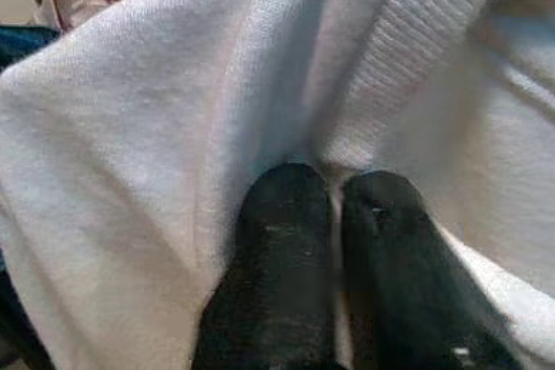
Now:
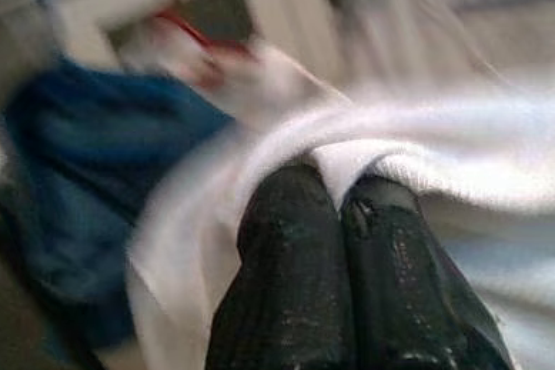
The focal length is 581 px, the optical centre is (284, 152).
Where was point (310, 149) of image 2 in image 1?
moved
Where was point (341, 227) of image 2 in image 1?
on the gripper
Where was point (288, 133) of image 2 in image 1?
moved
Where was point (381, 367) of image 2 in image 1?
on the gripper
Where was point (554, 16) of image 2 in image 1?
out of view
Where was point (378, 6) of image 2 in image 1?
out of view
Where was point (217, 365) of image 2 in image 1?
on the gripper
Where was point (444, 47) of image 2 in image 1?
out of view
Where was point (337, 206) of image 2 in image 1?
on the gripper
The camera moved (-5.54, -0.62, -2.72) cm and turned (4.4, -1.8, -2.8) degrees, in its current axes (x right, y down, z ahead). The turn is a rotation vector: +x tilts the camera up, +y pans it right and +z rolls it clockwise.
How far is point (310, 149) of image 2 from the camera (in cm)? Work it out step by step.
Same point in image 1: it moved, so can't triangulate
Depth ≈ 9.1 cm
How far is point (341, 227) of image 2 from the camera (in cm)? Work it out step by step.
Same point in image 1: it moves with the camera, so can't triangulate
Depth ≈ 7.8 cm
